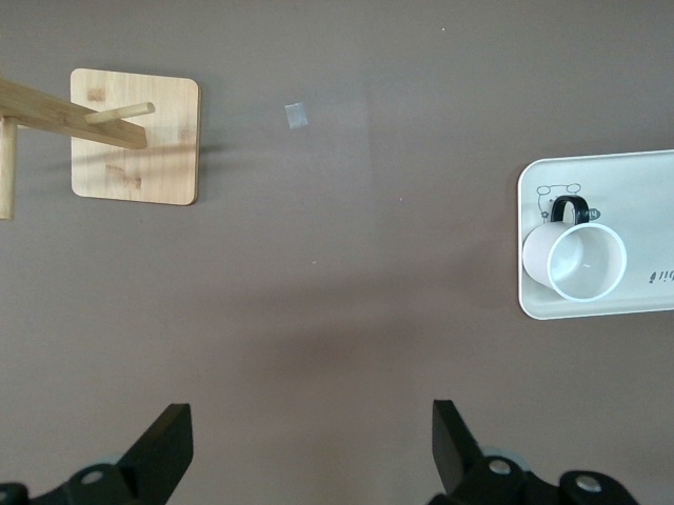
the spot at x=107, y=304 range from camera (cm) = 55.9
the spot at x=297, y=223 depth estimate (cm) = 54.6
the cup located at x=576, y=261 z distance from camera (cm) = 56.0
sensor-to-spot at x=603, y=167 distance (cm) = 54.0
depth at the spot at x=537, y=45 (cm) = 51.6
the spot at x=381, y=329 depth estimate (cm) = 57.0
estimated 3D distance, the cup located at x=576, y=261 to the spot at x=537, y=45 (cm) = 28.9
